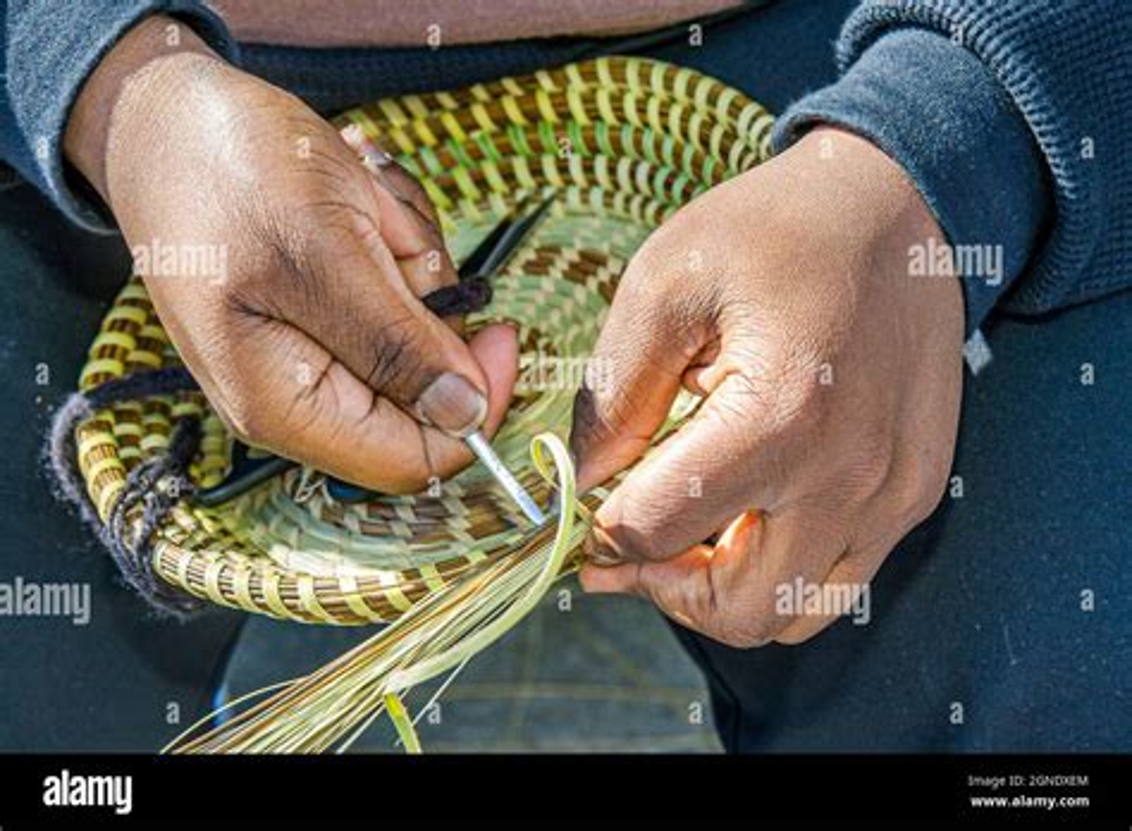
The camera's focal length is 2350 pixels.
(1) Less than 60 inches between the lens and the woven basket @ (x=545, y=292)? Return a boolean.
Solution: True
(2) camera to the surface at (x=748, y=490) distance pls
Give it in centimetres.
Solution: 64.5 centimetres.
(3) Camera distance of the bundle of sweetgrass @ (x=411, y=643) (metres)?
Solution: 0.668 metres.
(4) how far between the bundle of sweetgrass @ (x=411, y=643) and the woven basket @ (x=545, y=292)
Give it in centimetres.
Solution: 15.3 centimetres.
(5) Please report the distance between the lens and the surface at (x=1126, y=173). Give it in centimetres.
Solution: 67.4 centimetres.
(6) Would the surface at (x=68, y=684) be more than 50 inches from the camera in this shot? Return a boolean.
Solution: False
